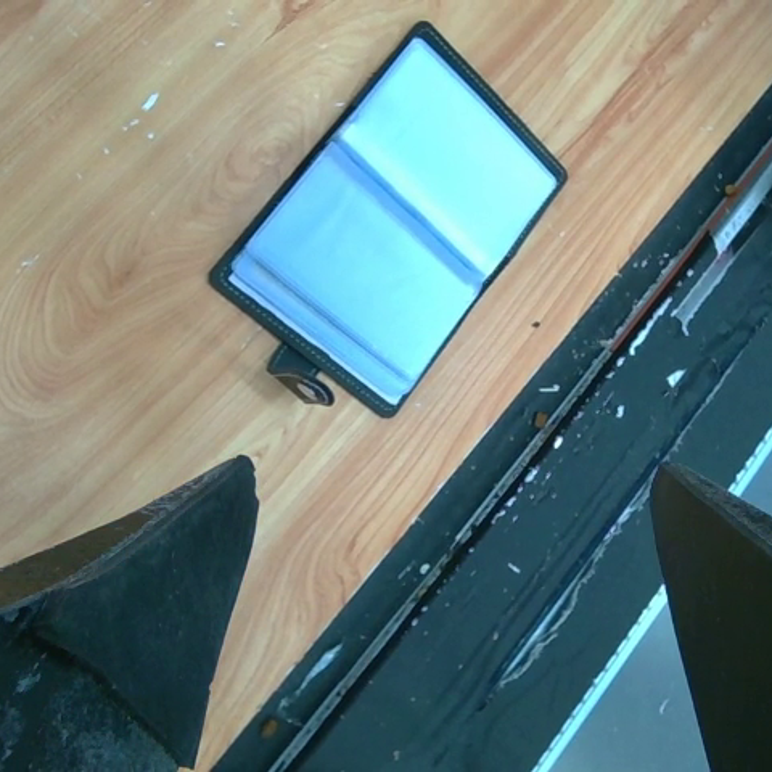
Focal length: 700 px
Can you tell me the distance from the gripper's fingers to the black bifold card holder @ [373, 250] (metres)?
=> 0.186 metres
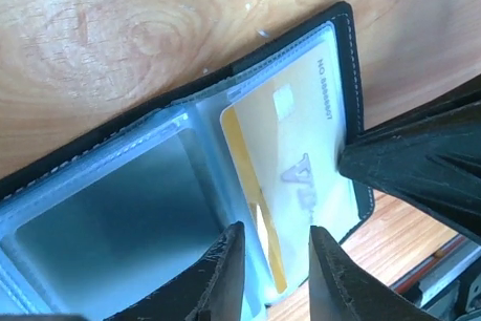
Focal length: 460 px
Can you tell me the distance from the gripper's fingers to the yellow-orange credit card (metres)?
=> 0.038 metres
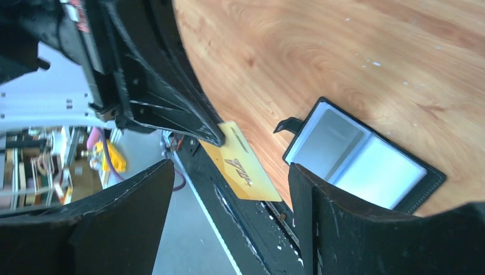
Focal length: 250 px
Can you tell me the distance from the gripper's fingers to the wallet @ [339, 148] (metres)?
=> 0.186 metres
